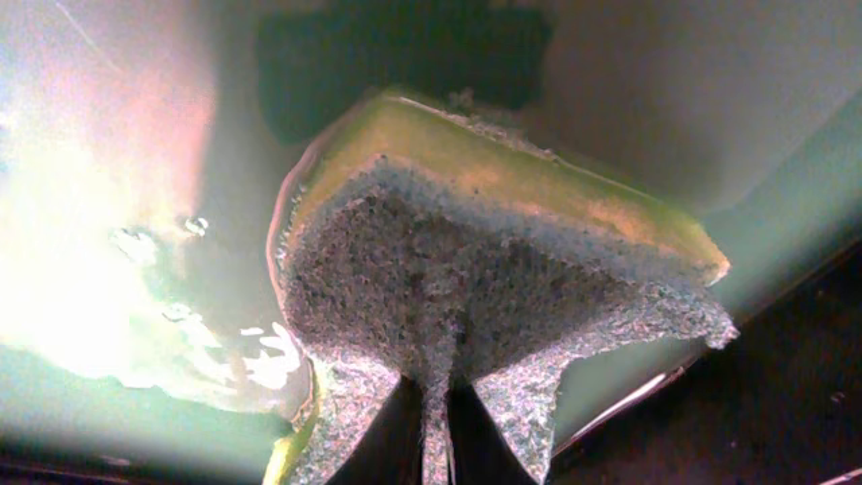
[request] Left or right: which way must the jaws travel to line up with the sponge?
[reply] right
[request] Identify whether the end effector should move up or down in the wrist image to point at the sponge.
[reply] up
